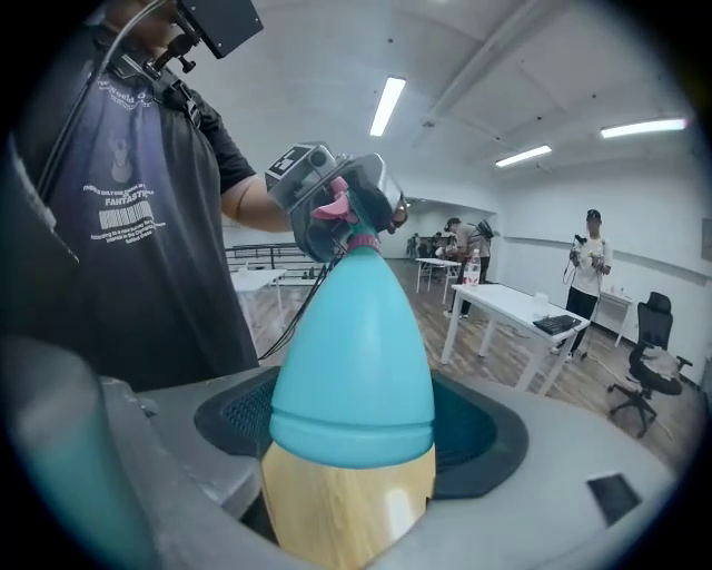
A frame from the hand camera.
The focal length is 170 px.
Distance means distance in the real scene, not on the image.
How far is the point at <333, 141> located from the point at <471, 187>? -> Straight line: 4.7 metres.
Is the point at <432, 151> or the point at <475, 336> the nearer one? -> Going with the point at <475, 336>.
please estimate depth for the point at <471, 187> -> Maybe 4.6 metres.
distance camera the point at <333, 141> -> About 3.9 metres from the camera.
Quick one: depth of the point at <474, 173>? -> 4.4 metres from the camera.
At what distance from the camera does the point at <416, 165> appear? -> About 4.3 metres from the camera.
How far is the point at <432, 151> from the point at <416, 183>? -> Looks like 1.2 metres.
